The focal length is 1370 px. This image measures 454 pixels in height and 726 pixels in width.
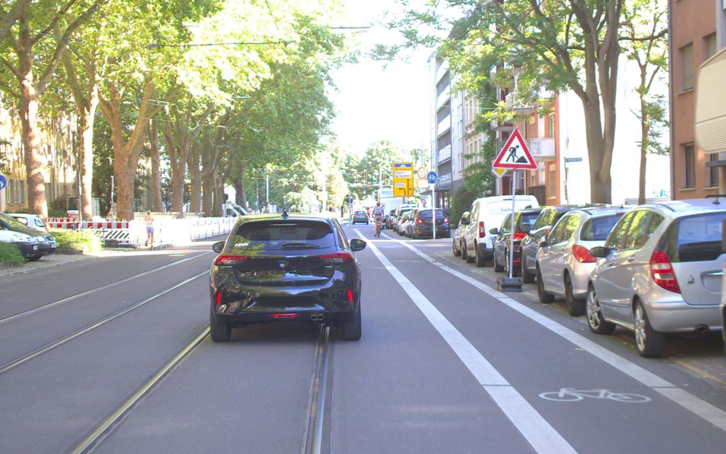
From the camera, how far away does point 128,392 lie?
1126 cm

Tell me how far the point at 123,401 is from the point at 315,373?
7.06ft

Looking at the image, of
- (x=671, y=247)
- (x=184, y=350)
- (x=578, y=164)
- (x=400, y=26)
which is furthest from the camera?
(x=578, y=164)

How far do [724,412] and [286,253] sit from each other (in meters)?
5.50

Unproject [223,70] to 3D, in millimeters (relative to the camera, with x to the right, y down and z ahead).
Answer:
(-6611, -7391, 64855)

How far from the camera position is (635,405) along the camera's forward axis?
10802 mm

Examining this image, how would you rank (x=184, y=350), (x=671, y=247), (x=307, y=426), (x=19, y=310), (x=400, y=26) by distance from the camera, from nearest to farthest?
1. (x=307, y=426)
2. (x=671, y=247)
3. (x=184, y=350)
4. (x=19, y=310)
5. (x=400, y=26)

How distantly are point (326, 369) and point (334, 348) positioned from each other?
1848 mm

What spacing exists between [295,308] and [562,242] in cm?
792

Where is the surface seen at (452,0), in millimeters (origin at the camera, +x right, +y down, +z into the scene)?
(2659, -6667, 40494)

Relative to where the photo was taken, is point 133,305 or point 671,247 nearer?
point 671,247

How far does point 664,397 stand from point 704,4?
101ft

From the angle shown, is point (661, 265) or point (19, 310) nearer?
point (661, 265)

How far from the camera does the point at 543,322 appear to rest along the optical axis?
59.6 ft

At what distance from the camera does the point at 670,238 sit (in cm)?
1392

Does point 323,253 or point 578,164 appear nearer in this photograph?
point 323,253

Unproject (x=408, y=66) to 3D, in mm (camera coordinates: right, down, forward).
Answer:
(1285, -4464, 38210)

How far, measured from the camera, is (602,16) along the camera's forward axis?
41.1 meters

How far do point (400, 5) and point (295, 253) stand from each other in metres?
27.1

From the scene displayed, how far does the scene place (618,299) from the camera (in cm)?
1580

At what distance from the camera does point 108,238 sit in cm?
5114

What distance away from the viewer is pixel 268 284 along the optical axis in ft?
47.5

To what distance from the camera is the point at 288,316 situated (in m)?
14.5
